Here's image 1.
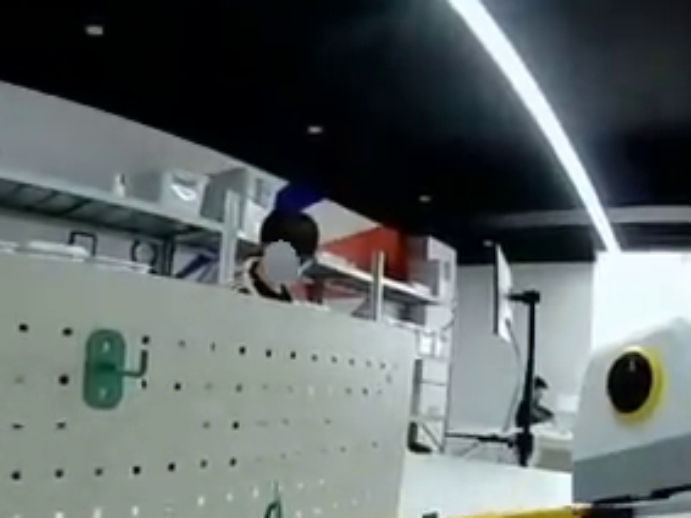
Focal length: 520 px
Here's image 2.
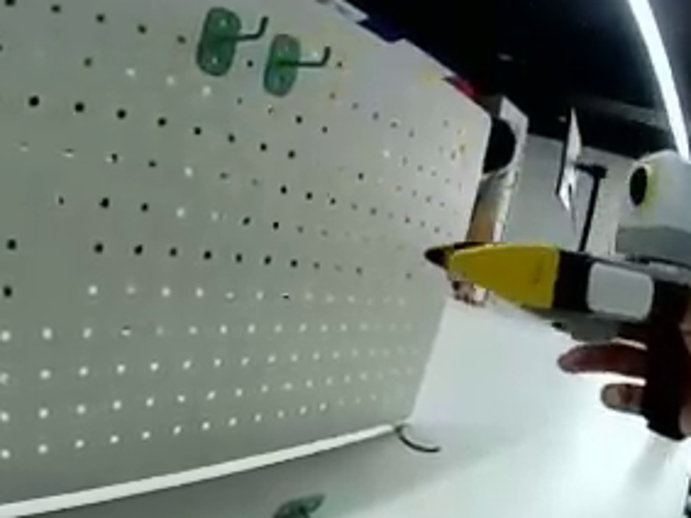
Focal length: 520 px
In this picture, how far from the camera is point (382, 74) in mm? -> Depth: 409 millimetres.
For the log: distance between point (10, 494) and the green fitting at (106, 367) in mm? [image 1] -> Somewhere around 89 millimetres.
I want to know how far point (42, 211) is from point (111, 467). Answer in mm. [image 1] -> ~2633 millimetres
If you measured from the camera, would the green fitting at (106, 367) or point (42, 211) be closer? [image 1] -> Going with the green fitting at (106, 367).
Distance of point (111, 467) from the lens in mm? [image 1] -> Somewhere near 252 millimetres.
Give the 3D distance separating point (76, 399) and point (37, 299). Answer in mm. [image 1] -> 59 millimetres
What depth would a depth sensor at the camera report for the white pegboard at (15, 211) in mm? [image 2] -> It's 230 millimetres away.
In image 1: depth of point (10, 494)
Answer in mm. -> 201 millimetres, roughly.
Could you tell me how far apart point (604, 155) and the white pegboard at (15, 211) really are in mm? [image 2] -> About 6170 millimetres apart.
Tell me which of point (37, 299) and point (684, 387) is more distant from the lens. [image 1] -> Point (37, 299), I'd say.
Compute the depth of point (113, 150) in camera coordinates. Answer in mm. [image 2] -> 264 millimetres from the camera.
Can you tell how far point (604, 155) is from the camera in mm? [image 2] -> About 5377 millimetres from the camera.
